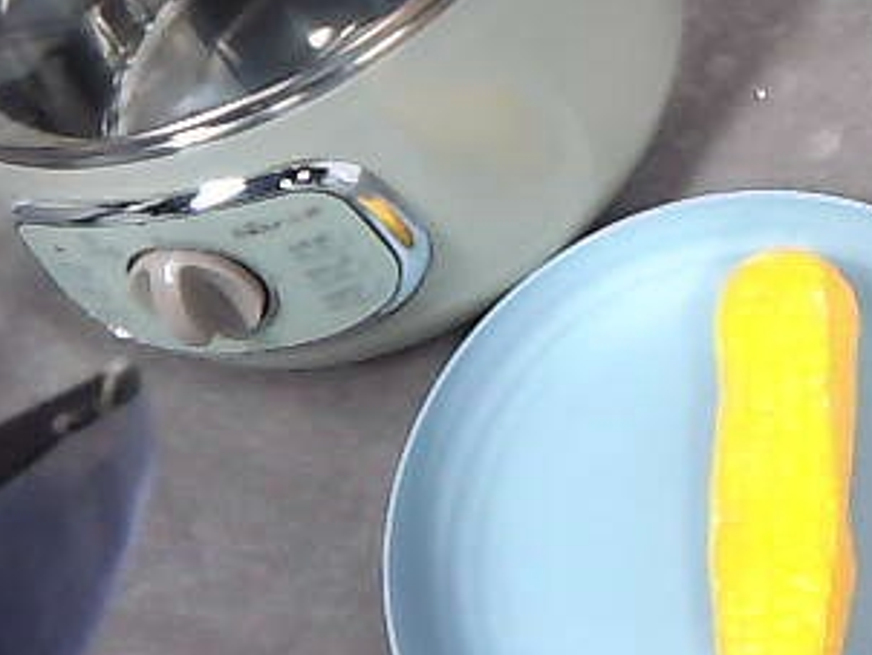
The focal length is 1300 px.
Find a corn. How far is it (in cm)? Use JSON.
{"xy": [783, 569], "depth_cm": 32.8}
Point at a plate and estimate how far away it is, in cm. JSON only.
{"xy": [547, 598], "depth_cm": 37.5}
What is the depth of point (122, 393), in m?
0.123
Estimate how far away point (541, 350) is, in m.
0.419
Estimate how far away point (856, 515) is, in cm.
36.4
